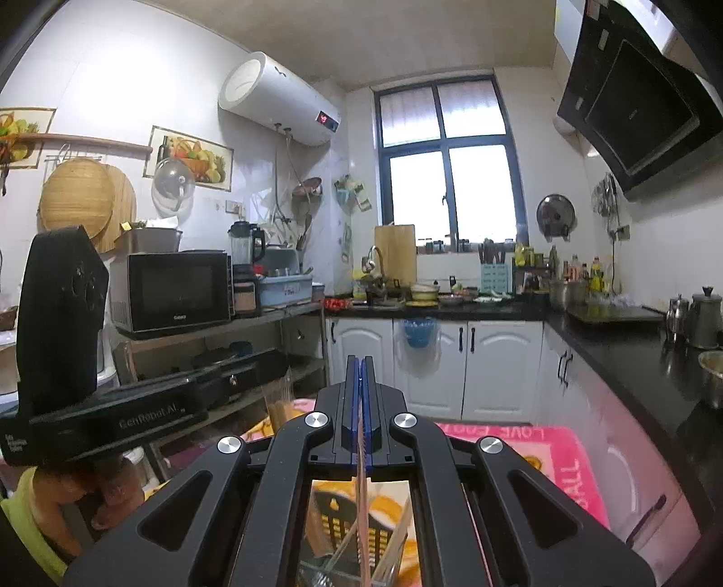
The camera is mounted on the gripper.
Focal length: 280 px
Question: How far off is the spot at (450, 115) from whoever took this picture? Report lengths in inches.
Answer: about 74 in

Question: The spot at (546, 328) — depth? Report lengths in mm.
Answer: about 1116 mm

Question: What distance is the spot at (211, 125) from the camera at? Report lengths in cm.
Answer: about 124 cm

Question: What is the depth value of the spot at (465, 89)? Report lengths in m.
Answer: about 1.78 m

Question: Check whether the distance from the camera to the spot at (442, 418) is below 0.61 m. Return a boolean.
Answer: false

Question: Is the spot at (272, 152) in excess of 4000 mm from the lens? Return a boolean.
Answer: false

